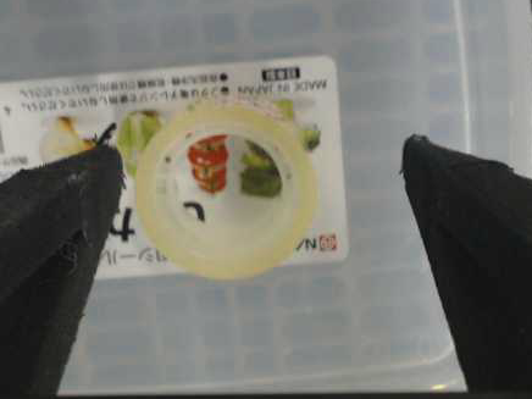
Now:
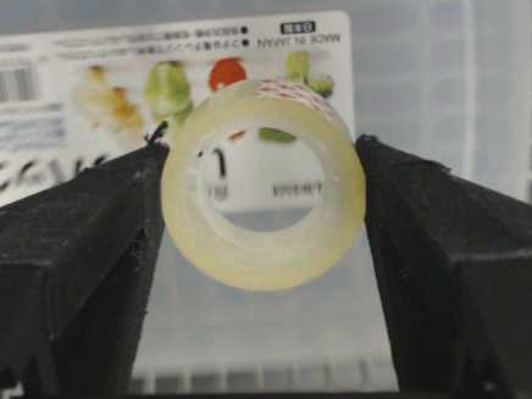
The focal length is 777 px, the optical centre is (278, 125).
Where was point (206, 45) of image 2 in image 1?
[183, 94]
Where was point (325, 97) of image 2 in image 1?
[311, 145]
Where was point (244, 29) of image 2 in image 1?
[223, 77]
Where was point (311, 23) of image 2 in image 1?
[295, 70]
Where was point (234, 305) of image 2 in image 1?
[221, 369]
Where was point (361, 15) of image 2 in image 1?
[352, 57]
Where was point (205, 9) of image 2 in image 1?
[184, 53]
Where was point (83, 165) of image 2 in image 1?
hidden
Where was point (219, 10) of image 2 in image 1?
[198, 54]
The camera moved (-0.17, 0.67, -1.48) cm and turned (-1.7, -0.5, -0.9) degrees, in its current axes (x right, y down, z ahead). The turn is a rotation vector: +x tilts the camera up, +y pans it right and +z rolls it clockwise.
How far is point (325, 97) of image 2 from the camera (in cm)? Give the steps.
Same point in image 1: (311, 145)
Lens distortion: small
Without the rotation = (311, 145) rotated by (1.7, 0.5, 0.9) degrees = (318, 123)
Disparity in y = 123 - 97 = 26 px
Pixels from centre = 123 - 125 = -2 px
Depth = (focal length * move down - pixels from centre * move ahead) / disparity = (777 * 0.67 - (-2) * (-1.48)) / 26 = (520.59 - 2.96) / 26 = 517.63 / 26 = 19.9 cm
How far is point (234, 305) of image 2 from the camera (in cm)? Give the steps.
Same point in image 1: (221, 369)
Lens distortion: small
Without the rotation = (221, 369) rotated by (1.7, 0.5, 0.9) degrees = (225, 343)
Disparity in y = 343 - 305 = 38 px
Pixels from centre = 343 - 125 = 218 px
Depth = (focal length * move down - pixels from centre * move ahead) / disparity = (777 * 0.67 - 218 * (-1.48)) / 38 = (520.59 - (-322.64)) / 38 = 843.23 / 38 = 22.2 cm
